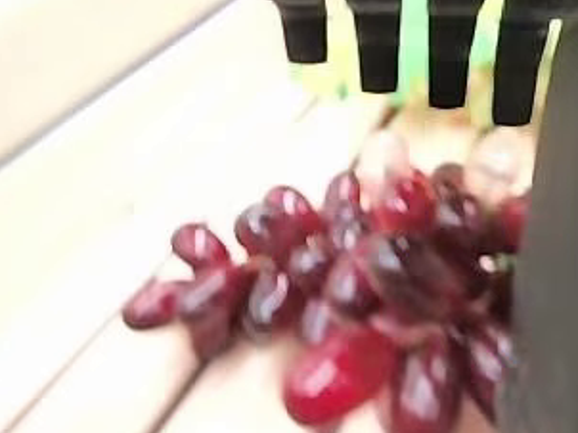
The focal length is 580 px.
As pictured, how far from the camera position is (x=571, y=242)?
2.77 inches

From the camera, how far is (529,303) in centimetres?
9.0

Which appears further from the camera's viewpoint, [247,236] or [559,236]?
[247,236]

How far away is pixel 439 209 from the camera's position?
16.4 centimetres

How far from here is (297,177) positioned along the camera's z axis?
300 millimetres

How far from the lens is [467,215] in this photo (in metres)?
0.162

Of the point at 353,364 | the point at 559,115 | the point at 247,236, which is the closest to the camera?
the point at 559,115

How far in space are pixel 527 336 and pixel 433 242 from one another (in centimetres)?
6.9

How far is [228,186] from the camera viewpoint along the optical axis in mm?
316

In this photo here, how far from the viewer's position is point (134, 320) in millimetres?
228

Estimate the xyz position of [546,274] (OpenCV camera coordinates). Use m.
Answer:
(0.037, 0.009, 0.080)

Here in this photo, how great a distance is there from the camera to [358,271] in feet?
0.534

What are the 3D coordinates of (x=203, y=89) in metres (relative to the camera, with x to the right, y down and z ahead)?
(-0.051, -0.079, 0.363)

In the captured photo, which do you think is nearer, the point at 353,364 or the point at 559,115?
the point at 559,115

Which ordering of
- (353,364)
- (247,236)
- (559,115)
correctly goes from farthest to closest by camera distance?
1. (247,236)
2. (353,364)
3. (559,115)

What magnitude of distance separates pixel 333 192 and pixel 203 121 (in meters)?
0.173

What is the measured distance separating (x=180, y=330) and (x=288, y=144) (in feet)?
0.386

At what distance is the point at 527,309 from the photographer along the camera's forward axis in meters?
0.090

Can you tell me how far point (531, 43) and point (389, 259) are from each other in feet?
0.217

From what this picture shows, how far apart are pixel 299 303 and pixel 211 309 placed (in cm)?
3.3

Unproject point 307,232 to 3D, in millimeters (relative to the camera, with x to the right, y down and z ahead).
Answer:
(7, 5, 206)
